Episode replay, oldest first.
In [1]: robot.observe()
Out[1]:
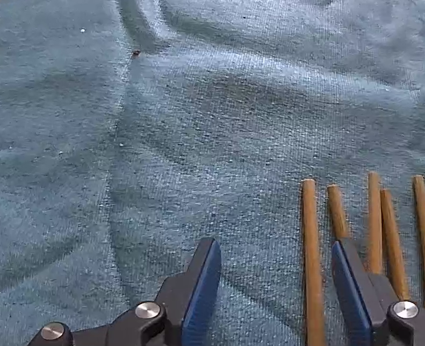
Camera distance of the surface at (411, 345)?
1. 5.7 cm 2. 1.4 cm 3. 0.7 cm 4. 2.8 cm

1

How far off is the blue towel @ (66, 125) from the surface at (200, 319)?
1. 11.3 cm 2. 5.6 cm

1

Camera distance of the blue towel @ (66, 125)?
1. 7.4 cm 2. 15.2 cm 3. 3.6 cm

2

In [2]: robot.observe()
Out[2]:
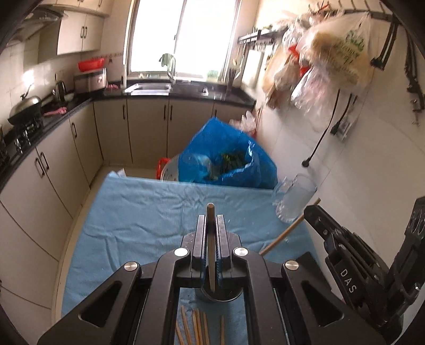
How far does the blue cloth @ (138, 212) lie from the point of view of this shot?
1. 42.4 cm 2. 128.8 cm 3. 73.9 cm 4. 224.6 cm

1

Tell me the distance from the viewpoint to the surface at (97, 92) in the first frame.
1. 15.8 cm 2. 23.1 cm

1

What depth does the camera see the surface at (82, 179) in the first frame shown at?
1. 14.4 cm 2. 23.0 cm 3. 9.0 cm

1

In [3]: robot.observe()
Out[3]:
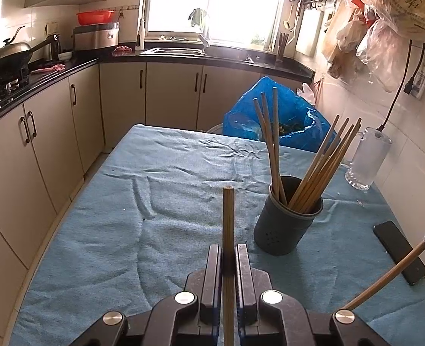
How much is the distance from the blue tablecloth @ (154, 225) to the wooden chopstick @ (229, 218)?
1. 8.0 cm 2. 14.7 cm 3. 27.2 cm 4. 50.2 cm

3

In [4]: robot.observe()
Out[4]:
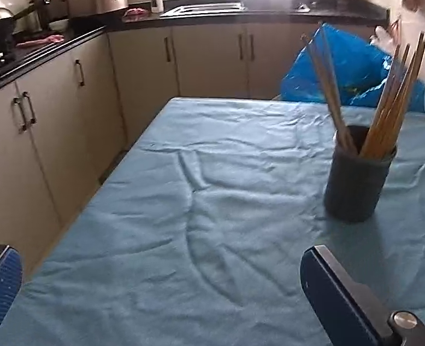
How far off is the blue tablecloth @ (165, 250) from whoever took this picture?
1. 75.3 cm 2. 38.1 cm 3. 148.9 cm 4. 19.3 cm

2

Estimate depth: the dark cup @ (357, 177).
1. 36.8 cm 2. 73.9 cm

1

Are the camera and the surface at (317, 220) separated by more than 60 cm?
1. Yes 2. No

2

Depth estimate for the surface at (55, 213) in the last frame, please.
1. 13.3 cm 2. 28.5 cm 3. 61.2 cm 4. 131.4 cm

4

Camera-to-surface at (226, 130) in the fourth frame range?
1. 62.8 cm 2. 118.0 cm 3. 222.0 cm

1

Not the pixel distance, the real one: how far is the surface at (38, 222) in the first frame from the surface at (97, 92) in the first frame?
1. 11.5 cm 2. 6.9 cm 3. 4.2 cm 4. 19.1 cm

2

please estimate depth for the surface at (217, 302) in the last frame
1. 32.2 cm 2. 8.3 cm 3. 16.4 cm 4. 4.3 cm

1

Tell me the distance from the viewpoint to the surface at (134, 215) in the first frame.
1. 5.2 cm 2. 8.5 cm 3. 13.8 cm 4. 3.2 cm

3

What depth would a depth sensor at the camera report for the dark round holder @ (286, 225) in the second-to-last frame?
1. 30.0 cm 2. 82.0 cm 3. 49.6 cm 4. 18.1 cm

1

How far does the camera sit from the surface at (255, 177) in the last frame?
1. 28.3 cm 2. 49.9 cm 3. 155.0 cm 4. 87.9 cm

2

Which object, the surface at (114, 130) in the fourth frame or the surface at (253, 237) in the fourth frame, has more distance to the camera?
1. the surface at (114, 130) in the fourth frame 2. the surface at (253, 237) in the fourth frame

1

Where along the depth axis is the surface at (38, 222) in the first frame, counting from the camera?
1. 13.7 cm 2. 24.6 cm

1

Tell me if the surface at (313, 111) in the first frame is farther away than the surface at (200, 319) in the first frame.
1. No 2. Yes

2

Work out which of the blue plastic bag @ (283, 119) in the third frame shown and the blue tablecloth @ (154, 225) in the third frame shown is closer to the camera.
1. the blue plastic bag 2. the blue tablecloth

2

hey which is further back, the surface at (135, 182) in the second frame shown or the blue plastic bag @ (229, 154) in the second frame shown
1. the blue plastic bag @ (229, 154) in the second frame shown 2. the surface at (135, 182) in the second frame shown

1

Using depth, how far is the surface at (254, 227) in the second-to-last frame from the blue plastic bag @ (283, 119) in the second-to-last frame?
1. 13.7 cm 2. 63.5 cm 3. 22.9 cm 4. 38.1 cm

2

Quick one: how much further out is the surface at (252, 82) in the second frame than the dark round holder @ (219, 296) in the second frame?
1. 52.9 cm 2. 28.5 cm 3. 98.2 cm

3

